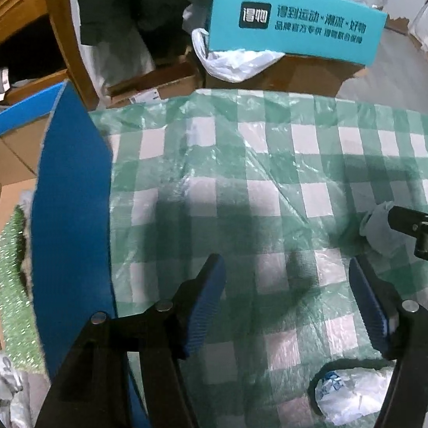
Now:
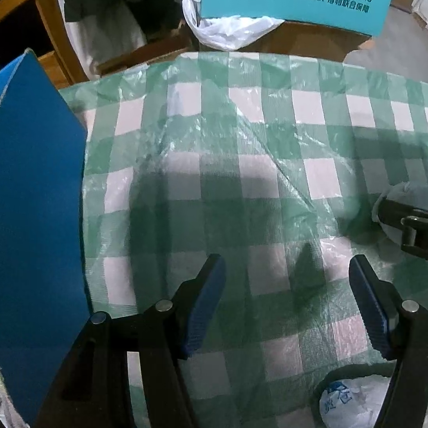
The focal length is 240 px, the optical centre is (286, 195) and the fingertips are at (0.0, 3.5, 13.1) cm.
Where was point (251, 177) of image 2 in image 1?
[257, 198]
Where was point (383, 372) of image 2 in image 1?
[372, 366]
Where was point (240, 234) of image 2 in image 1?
[248, 245]
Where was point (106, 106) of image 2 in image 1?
[130, 132]
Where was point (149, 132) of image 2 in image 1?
[172, 159]
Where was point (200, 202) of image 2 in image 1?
[216, 218]
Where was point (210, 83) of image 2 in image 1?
[222, 118]
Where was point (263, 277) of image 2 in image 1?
[267, 279]
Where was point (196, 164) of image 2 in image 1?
[213, 187]
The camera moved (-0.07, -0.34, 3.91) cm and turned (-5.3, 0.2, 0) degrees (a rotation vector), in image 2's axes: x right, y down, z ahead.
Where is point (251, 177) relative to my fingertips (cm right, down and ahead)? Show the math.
In image 1: (257, 198)
Lens distortion: small
Corrected for the turn = (257, 198) rotated by (5.3, -0.2, 0) degrees = (256, 176)
Shift in x = 256 - 251 = 5 px, too small to triangulate
Depth ≈ 17.7 cm
Right of the camera = (x - centre x) * depth / focal length = (251 - 286) * 17.7 / 240 = -2.6 cm
Down from the camera = (y - centre y) * depth / focal length = (177 - 195) * 17.7 / 240 = -1.3 cm
Offset = (right, down, depth) - fingertips = (-2.6, -1.3, 17.7) - (0.0, 3.5, 13.1) = (-2.6, -4.8, 4.6) cm
Between the fingers? no
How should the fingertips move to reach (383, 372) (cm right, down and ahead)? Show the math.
In image 1: (372, 366)
Lens distortion: significant, but it mostly cancels in the depth
Corrected for the turn = (372, 366) rotated by (5.3, -0.2, 0) degrees = (366, 334)
Shift in y = 334 - 372 = -38 px
Pixels from centre = 334 - 195 = 139 px
Depth = (focal length * move down - pixels from centre * move ahead) / shift = (240 * (-0.34) - 139 * 3.91) / (-38) = (-81.6 - 543.49) / (-38) = -625.09 / (-38) = 16.4 cm
Right of the camera ≈ 9.0 cm
Down from the camera ≈ 16.3 cm
Offset = (right, down, depth) - fingertips = (9.0, 16.3, 16.4) - (0.0, 3.5, 13.1) = (9.0, 12.8, 3.3) cm
Between the fingers? no
